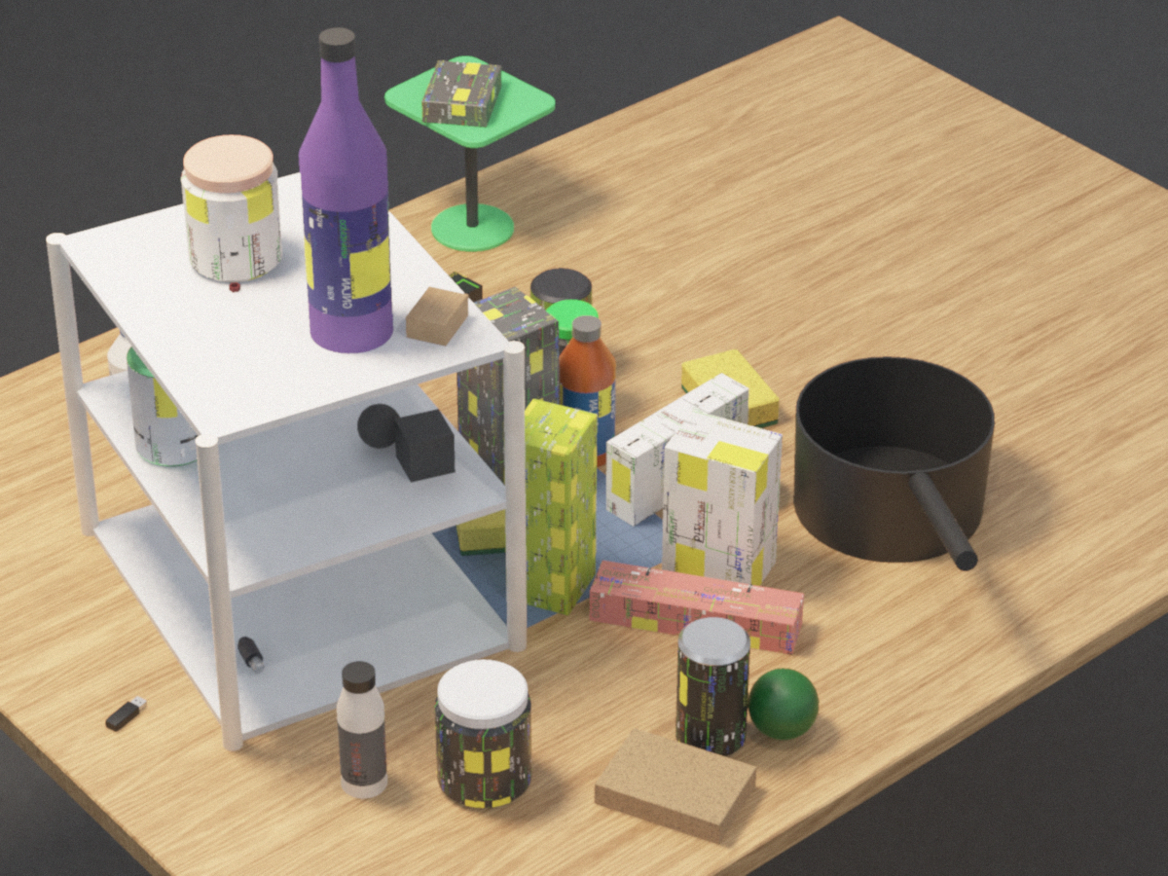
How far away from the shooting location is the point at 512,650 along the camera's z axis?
9.632 ft

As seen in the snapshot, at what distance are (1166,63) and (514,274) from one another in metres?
2.187

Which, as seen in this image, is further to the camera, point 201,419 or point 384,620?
point 384,620

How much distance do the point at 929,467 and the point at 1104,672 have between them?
0.935 m

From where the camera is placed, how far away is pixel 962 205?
3.588 m

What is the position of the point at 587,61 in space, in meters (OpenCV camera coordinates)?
(0.006, -0.654, 5.298)

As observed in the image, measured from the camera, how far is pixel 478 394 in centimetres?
306.6

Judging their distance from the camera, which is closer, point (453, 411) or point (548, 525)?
point (548, 525)

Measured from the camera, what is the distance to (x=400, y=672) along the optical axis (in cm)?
289.8

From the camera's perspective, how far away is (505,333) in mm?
3009

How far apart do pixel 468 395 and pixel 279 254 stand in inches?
12.90

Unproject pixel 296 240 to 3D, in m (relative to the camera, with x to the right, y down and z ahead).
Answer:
(-0.271, -0.186, 2.874)

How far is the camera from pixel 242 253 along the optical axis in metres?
2.793

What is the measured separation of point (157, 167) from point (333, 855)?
248.5 cm

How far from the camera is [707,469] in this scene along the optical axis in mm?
2927

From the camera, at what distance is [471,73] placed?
3.424 m

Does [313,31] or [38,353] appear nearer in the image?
[38,353]
